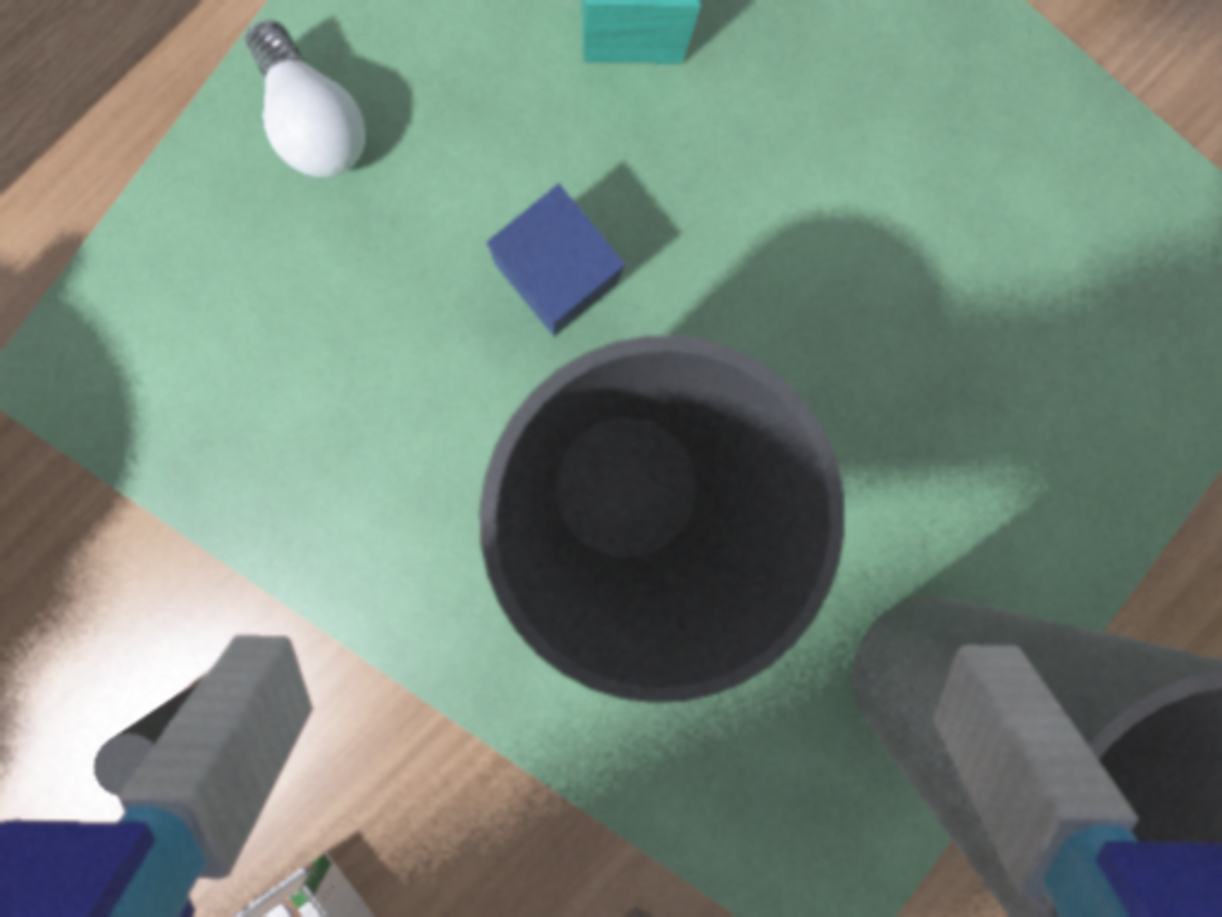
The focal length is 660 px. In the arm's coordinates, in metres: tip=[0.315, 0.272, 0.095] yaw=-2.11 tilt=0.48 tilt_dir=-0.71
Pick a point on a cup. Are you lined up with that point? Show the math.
Cup: at (662, 519)
Spot straight below the gripper: (604, 607)
Offset right in the image ≈ 0.020 m
Offset up in the image ≈ 0.015 m
Image right, in the arm's axes = (cos(yaw), sin(yaw)) = (cos(-2.11), sin(-2.11)) = (-0.513, -0.858)
Image up, in the arm's axes = (-sin(yaw), cos(yaw)) = (0.858, -0.513)
Move = offset right · image right + offset up · image up = 0.020 · (-0.513, -0.858) + 0.015 · (0.858, -0.513) = (0.003, -0.025) m
Goal = tip + move = (0.315, 0.272) + (0.003, -0.025) = (0.318, 0.247) m
Length of the move = √(0.003² + (-0.025)²) = 0.025 m
Lined up (within 0.02 m)? 0.025 ≥ 0.02, so no
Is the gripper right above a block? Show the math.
Block: at (557, 259)
Spot straight below the gripper: (604, 607)
Offset right in the image ≈ -0.011 m
Offset up in the image ≈ 0.087 m
Image right, in the arm's axes = (cos(yaw), sin(yaw)) = (cos(-2.11), sin(-2.11)) = (-0.513, -0.858)
Image up, in the arm's axes = (-sin(yaw), cos(yaw)) = (0.858, -0.513)
Move = offset right · image right + offset up · image up = -0.011 · (-0.513, -0.858) + 0.087 · (0.858, -0.513) = (0.080, -0.035) m
Goal = tip + move = (0.315, 0.272) + (0.080, -0.035) = (0.395, 0.237) m
Length of the move = √(0.080² + (-0.035)²) = 0.087 m
Lined up (within 0.02 m)? 0.087 ≥ 0.02, so no
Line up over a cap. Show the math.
Cap: at (134, 743)
Spot straight below the gripper: (604, 607)
Offset right in the image ≈ -0.117 m
Offset up in the image ≈ -0.038 m
Image right, in the arm's axes = (cos(yaw), sin(yaw)) = (cos(-2.11), sin(-2.11)) = (-0.513, -0.858)
Image up, in the arm's axes = (-sin(yaw), cos(yaw)) = (0.858, -0.513)
Move = offset right · image right + offset up · image up = -0.117 · (-0.513, -0.858) + (-0.038) · (0.858, -0.513) = (0.027, 0.120) m
Goal = tip + move = (0.315, 0.272) + (0.027, 0.120) = (0.342, 0.392) m
Length of the move = √(0.027² + 0.120²) = 0.123 m
Lined up already (within 0.02 m)? 0.123 ≥ 0.02, so no
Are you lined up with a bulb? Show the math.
Bulb: at (304, 106)
Spot straight below the gripper: (604, 607)
Offset right in the image ≈ -0.076 m
Offset up in the image ≈ 0.123 m
Image right, in the arm's axes = (cos(yaw), sin(yaw)) = (cos(-2.11), sin(-2.11)) = (-0.513, -0.858)
Image up, in the arm's axes = (-sin(yaw), cos(yaw)) = (0.858, -0.513)
Move = offset right · image right + offset up · image up = -0.076 · (-0.513, -0.858) + 0.123 · (0.858, -0.513) = (0.145, 0.002) m
Goal = tip + move = (0.315, 0.272) + (0.145, 0.002) = (0.460, 0.274) m
Length of the move = √(0.145² + 0.002²) = 0.145 m
Lined up (within 0.02 m)? 0.145 ≥ 0.02, so no
